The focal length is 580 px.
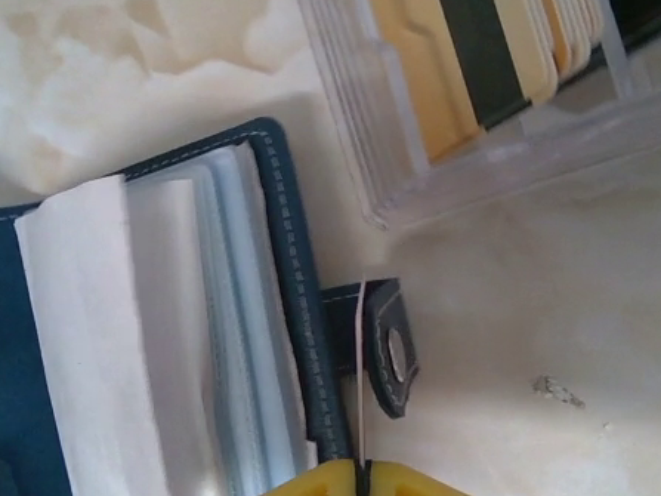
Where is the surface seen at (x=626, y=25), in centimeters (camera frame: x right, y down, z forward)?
(4.8, -3.6, 9.4)

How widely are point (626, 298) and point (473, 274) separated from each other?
3.6cm

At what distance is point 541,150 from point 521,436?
2.71 inches

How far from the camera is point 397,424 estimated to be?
14.4cm

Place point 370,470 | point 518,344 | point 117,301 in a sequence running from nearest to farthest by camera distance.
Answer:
1. point 370,470
2. point 117,301
3. point 518,344

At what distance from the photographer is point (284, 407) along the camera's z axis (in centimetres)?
12.5

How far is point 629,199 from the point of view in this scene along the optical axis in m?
0.13

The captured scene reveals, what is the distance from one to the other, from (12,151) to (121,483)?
101 millimetres

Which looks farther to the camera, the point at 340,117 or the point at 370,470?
the point at 340,117

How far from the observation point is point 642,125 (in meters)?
0.13

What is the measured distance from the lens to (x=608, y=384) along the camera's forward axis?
13.2 cm

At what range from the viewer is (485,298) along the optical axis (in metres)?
0.14

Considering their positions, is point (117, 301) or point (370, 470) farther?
point (117, 301)

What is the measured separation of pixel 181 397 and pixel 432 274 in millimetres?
65

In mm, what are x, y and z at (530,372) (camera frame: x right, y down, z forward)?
(48, 30, 136)

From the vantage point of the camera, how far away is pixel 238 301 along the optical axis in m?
0.13

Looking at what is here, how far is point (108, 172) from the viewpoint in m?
0.16

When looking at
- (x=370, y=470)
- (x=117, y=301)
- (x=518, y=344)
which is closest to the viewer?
(x=370, y=470)

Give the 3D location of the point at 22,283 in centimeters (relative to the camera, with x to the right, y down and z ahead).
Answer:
(-7.8, 0.9, 15.0)

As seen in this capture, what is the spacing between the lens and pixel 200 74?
156 mm

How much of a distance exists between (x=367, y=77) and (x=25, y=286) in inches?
3.97
